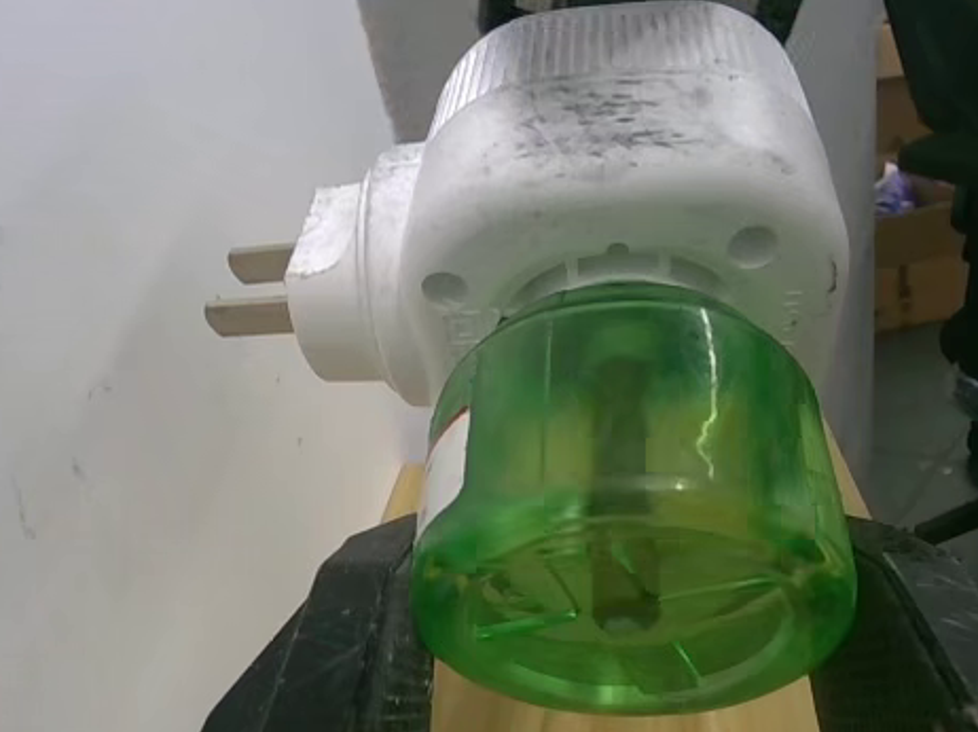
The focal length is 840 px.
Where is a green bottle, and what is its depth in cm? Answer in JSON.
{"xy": [551, 504], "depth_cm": 6.7}
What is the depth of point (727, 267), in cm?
8.6
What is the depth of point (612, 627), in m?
0.077
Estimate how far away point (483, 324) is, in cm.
9.1
